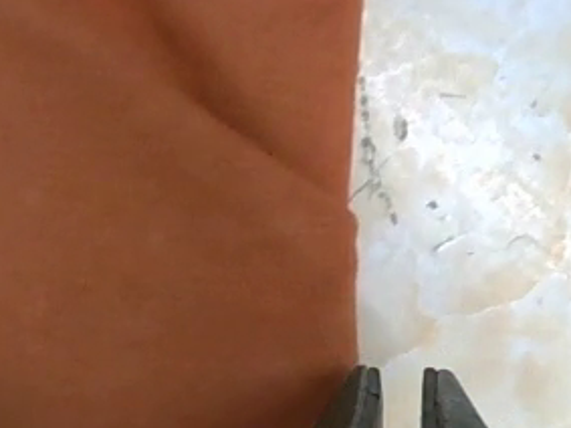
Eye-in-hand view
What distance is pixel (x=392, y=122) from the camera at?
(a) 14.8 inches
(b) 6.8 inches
b
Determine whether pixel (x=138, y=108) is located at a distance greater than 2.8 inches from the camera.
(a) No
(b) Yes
b
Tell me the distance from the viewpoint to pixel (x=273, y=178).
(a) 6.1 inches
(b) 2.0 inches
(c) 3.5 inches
a
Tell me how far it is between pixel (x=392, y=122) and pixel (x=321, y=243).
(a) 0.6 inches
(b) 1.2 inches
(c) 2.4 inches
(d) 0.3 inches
b
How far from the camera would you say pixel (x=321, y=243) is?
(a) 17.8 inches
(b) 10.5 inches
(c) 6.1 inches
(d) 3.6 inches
c
